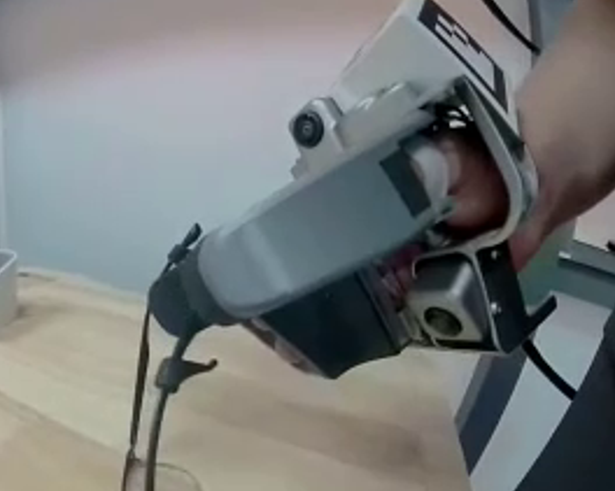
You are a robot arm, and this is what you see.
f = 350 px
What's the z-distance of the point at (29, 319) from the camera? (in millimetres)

355 millimetres

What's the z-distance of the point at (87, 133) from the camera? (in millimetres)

984 millimetres

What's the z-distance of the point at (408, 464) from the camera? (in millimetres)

258 millimetres

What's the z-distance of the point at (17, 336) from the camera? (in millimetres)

304 millimetres

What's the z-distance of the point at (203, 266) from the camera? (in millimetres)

85 millimetres

